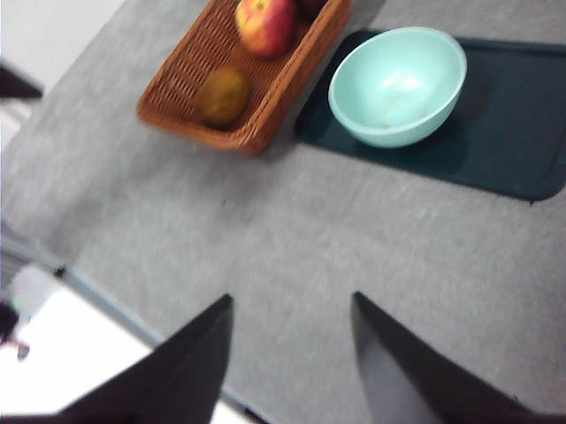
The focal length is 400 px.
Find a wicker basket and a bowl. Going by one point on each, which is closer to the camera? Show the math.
Wicker basket: pixel (210, 44), depth: about 53.4 cm
Bowl: pixel (395, 87), depth: about 41.8 cm
Comparison: 41.8 < 53.4
Closer to the camera: bowl
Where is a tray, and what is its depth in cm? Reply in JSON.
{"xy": [500, 143], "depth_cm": 35.8}
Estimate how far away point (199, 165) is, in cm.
49.4
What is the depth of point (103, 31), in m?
0.745
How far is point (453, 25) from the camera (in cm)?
44.3
